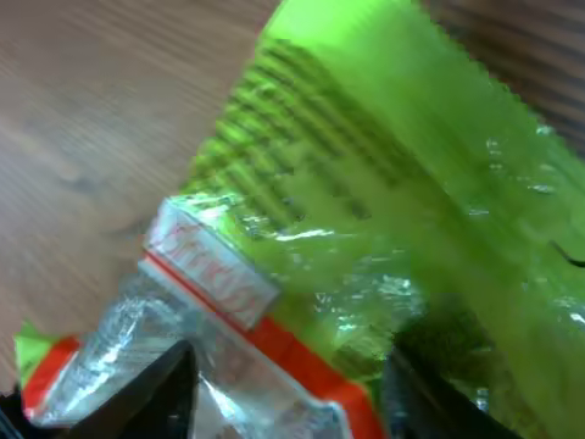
Looking through the camera, the point at (140, 99) is about 136 mm away.
Measured point to point, the point at (140, 99) and the point at (54, 293) are 137 mm apart.
The camera's distance to the point at (88, 295) comes out to 195 mm.
